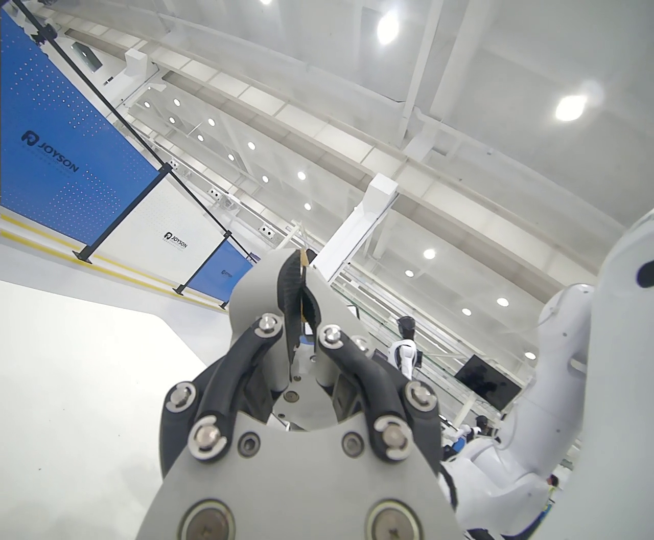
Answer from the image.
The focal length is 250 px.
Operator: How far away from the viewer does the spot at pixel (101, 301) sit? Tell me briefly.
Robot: Relative to the camera, the spot at pixel (101, 301) sits at a depth of 1.74 m.
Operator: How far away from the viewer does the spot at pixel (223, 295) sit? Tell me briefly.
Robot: Relative to the camera, the spot at pixel (223, 295) sits at a depth of 4.59 m.
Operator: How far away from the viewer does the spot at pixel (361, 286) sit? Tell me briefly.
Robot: Relative to the camera, the spot at pixel (361, 286) sits at a depth of 7.03 m.
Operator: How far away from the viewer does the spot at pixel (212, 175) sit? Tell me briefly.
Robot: Relative to the camera, the spot at pixel (212, 175) sits at a depth of 7.27 m.
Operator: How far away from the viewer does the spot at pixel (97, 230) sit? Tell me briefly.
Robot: Relative to the camera, the spot at pixel (97, 230) sits at a depth of 2.08 m.
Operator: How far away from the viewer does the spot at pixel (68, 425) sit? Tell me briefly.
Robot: Relative to the camera, the spot at pixel (68, 425) sits at a depth of 0.25 m.
